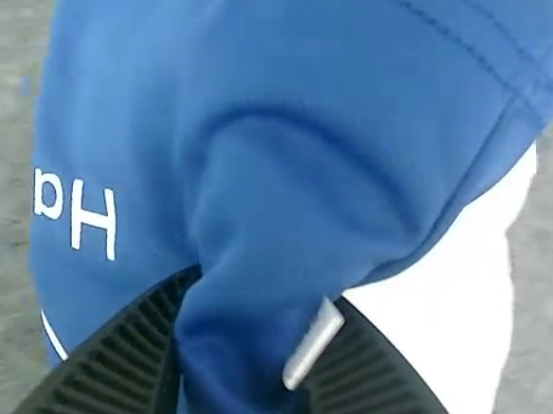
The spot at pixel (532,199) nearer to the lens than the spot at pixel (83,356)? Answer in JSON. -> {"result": false}
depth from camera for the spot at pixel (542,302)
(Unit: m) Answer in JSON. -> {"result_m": 0.304}
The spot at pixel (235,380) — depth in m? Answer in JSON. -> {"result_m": 0.103}
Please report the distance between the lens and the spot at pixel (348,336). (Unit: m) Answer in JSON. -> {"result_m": 0.104}
